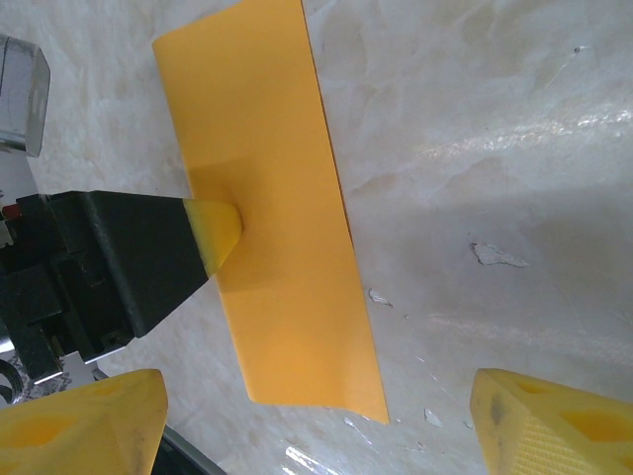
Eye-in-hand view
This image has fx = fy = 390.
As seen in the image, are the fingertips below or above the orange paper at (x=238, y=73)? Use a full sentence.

The fingertips appear below the orange paper at (x=238, y=73) in the image.

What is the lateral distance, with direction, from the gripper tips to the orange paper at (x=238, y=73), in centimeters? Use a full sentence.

The lateral offset of the orange paper at (x=238, y=73) from the gripper fingertips is 3.7 cm to the left.

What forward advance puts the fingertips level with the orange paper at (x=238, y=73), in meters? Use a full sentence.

The approach-axis offset between the TCP and the orange paper at (x=238, y=73) is 0.130 m.

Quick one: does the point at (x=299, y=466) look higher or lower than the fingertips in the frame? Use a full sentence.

The point at (x=299, y=466) is lower in the frame.

